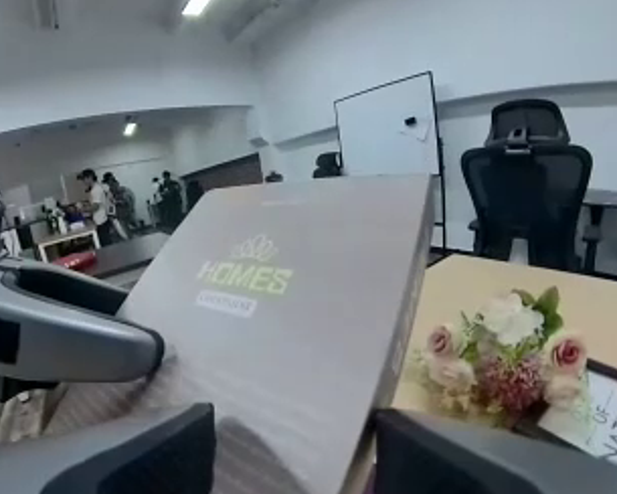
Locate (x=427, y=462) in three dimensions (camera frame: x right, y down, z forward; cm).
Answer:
(3.2, 5.5, 6.6)

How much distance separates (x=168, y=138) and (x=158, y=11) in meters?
2.963

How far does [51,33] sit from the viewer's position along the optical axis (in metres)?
2.651

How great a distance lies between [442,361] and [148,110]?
14.818 ft

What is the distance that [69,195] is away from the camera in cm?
453.3

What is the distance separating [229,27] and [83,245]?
12.937 feet

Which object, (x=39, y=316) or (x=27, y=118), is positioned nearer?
(x=39, y=316)

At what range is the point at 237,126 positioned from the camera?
216.31 inches

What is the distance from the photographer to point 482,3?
188.6cm

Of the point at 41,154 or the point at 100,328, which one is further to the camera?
the point at 41,154

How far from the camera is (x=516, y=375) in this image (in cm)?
23.2

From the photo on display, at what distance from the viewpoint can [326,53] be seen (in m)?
3.296

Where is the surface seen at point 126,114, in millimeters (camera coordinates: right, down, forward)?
(-2437, -1830, 3581)

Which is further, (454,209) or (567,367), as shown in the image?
(454,209)

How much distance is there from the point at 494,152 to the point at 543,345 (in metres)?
1.078

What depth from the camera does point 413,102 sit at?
8.237ft

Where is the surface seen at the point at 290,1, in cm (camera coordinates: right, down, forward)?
(-18.8, -304.2, 322.4)

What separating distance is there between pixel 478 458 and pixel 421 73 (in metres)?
2.917

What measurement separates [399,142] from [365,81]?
0.858 m

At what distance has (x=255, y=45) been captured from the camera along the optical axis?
4279 millimetres

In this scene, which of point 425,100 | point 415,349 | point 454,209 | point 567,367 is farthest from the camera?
point 454,209

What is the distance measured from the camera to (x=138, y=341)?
11.0cm

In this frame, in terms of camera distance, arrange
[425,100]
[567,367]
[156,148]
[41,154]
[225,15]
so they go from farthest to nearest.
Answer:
[156,148] > [41,154] > [225,15] > [425,100] > [567,367]
